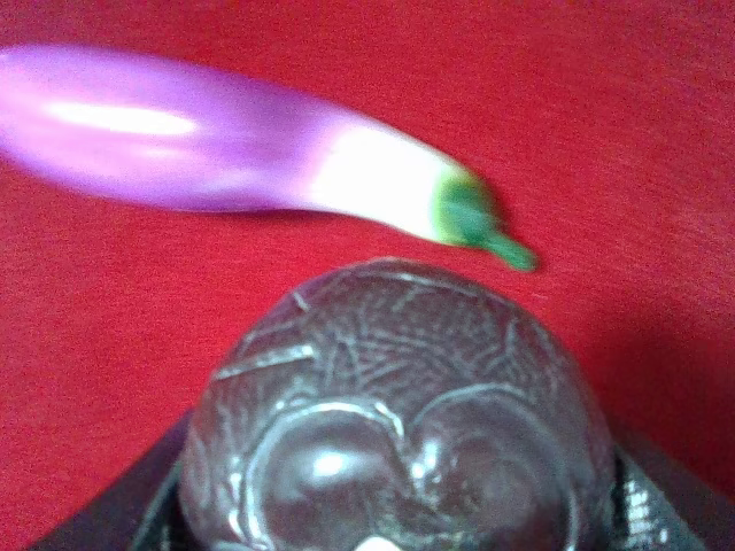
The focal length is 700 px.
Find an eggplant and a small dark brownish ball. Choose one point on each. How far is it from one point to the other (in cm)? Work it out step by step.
Eggplant: pixel (230, 148), depth ≈ 22.7 cm
Small dark brownish ball: pixel (389, 425), depth ≈ 7.8 cm
Gap across the image ≈ 7.5 cm
Depth gap = 22.7 − 7.8 = 14.9 cm
Distance = √(gap across the image² + depth gap²) = √(7.5² + 14.9²) = 16.7 cm
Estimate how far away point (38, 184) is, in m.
0.278
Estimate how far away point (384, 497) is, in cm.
7.5
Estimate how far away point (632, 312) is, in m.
0.269
